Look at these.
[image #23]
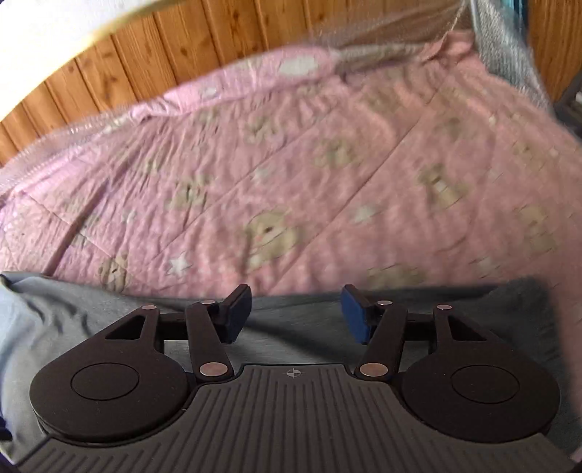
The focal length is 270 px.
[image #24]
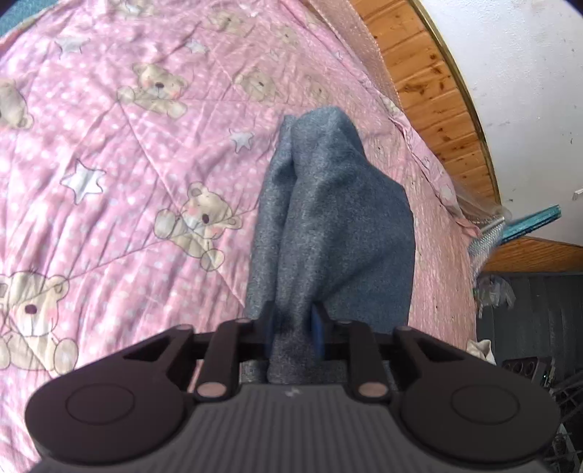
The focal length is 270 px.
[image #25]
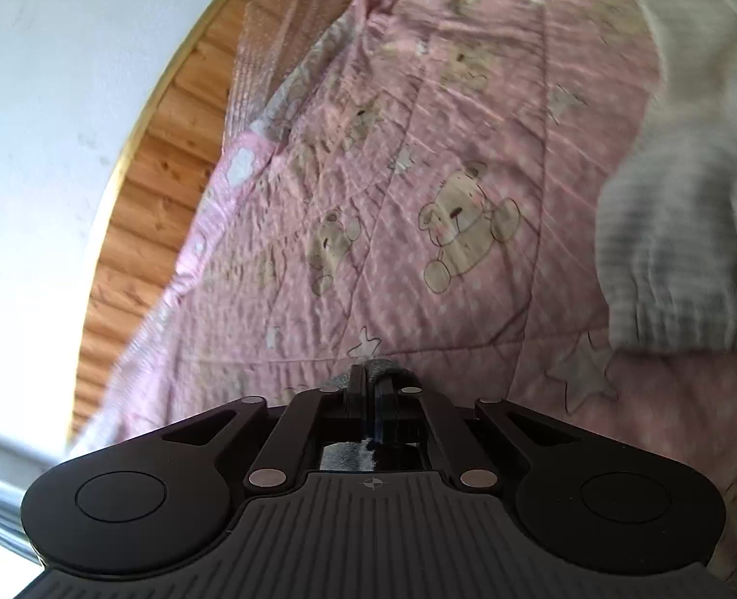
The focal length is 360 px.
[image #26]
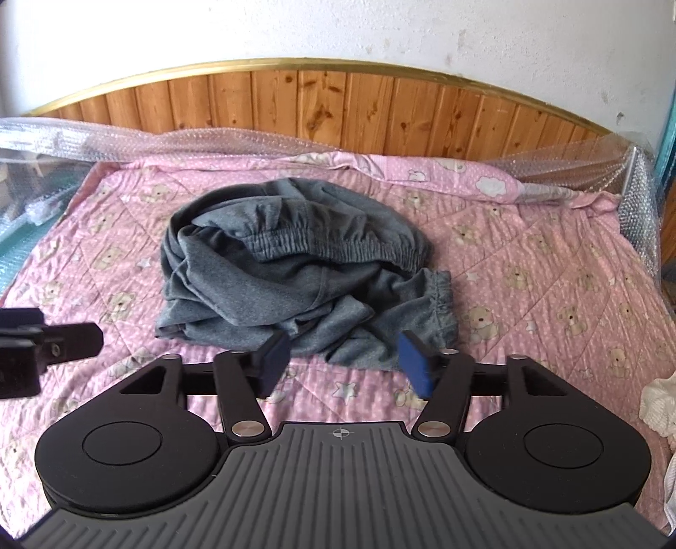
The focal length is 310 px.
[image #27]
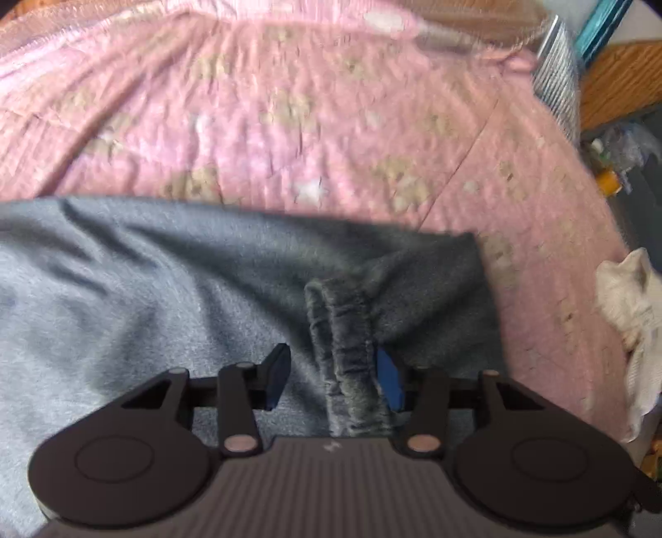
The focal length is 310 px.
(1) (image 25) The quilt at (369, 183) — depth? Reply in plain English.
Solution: The distance from the camera to the quilt at (369, 183) is 24 centimeters.
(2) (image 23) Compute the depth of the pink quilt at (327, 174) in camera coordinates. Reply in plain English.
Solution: The distance between the camera and the pink quilt at (327, 174) comes out to 27 centimeters.
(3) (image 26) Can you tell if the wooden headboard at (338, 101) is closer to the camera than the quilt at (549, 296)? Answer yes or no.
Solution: no
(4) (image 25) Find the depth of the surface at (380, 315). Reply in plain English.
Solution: The scene depth at the surface at (380, 315) is 18 centimeters.
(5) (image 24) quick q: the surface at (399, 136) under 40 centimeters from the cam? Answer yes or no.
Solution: no
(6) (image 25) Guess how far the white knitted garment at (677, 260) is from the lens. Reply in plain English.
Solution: From the lens, the white knitted garment at (677, 260) is about 8 centimeters away.
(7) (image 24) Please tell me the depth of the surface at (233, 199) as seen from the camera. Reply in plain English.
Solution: The surface at (233, 199) has a depth from the camera of 20 centimeters.
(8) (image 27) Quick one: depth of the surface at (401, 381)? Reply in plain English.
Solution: Measured from the camera, the surface at (401, 381) is 10 centimeters away.
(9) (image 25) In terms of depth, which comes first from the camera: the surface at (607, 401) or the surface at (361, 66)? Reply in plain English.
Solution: In the depth comparison of the surface at (607, 401) and the surface at (361, 66), the closer one is the surface at (607, 401).
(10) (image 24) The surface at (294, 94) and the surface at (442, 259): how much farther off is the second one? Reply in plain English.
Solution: The camera's distance to the surface at (442, 259) is greater than its distance to the surface at (294, 94) by 33 centimeters.
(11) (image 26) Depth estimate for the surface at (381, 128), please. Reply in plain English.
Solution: The estimated depth of the surface at (381, 128) from the camera is 58 centimeters.
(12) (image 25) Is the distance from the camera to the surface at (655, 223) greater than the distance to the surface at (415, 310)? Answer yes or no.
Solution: no
